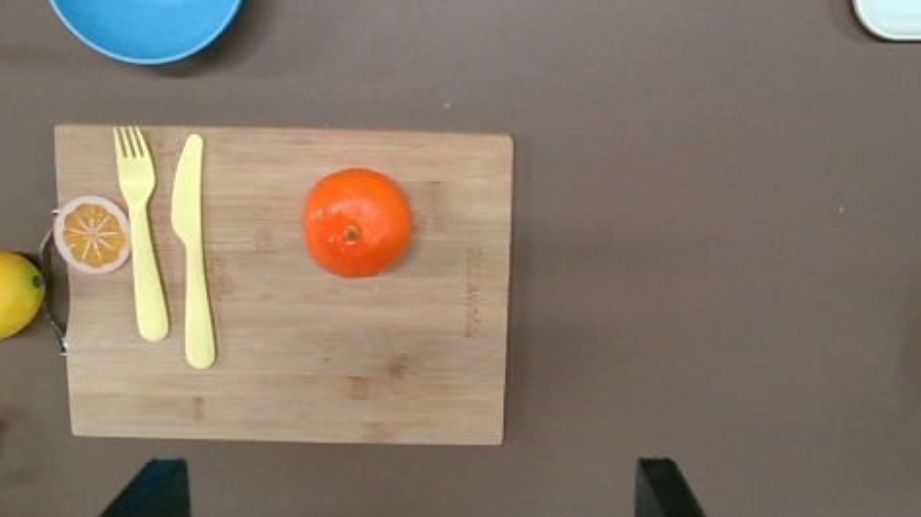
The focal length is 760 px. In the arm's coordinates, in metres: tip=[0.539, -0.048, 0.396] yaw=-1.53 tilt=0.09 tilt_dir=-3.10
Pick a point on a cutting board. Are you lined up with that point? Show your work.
Cutting board: at (393, 356)
Where the gripper would land: (448, 179)
Gap right in the image ≈ -0.045 m
Gap up in the image ≈ -0.133 m
Image right, in the arm's axes = (cos(yaw), sin(yaw)) = (cos(-1.53), sin(-1.53)) = (0.041, -0.999)
Image up, in the arm's axes = (-sin(yaw), cos(yaw)) = (0.999, 0.041)
Move = gap right × image right + gap up × image up = -0.045 × (0.041, -0.999) + (-0.133) × (0.999, 0.041) = (-0.135, 0.040) m
New position = tip + move = (0.539, -0.048) + (-0.135, 0.040) = (0.404, -0.008) m
Distance to move = √((-0.135)² + 0.040²) = 0.141 m
Lined up (within 0.02 m)? 0.141 ≥ 0.02, so no
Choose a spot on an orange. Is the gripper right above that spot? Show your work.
Orange: at (360, 221)
Where the gripper would land: (448, 179)
Gap right in the image ≈ -0.058 m
Gap up in the image ≈ -0.018 m
Image right, in the arm's axes = (cos(yaw), sin(yaw)) = (cos(-1.53), sin(-1.53)) = (0.041, -0.999)
Image up, in the arm's axes = (-sin(yaw), cos(yaw)) = (0.999, 0.041)
Move = gap right × image right + gap up × image up = -0.058 × (0.041, -0.999) + (-0.018) × (0.999, 0.041) = (-0.020, 0.057) m
New position = tip + move = (0.539, -0.048) + (-0.020, 0.057) = (0.519, 0.009) m
Distance to move = √((-0.020)² + 0.057²) = 0.060 m
Lined up (within 0.02 m)? 0.060 ≥ 0.02, so no
